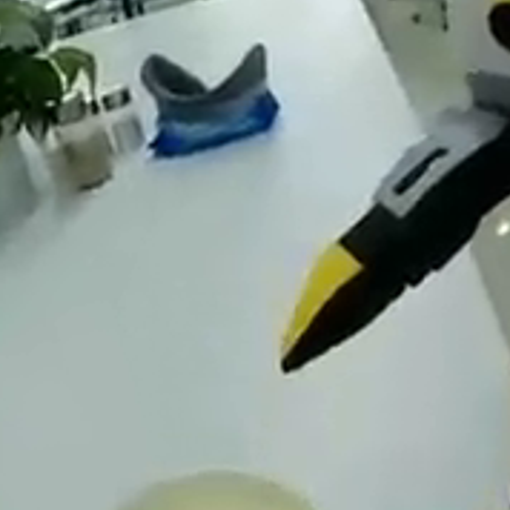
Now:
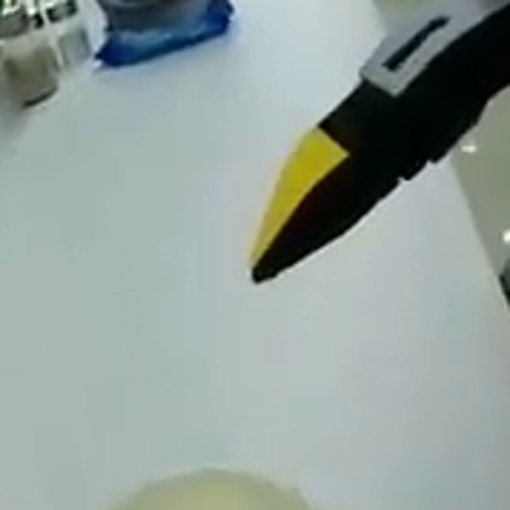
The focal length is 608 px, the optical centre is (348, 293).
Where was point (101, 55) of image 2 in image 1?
[154, 145]
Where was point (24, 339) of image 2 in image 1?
[84, 409]
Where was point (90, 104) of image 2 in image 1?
[142, 191]
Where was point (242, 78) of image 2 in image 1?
[283, 173]
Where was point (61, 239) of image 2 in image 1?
[118, 319]
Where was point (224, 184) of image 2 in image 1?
[270, 276]
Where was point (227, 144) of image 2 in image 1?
[272, 238]
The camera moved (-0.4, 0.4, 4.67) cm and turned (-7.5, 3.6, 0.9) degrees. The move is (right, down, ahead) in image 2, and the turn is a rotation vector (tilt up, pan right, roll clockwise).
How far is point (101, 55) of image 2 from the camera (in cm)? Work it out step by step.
Match in image 1: (154, 145)
Lens distortion: too large to triangulate
Estimated depth ≈ 66.7 cm
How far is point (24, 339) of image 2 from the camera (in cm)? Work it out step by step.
Match in image 1: (84, 409)
Lens distortion: too large to triangulate
Estimated depth ≈ 38.1 cm
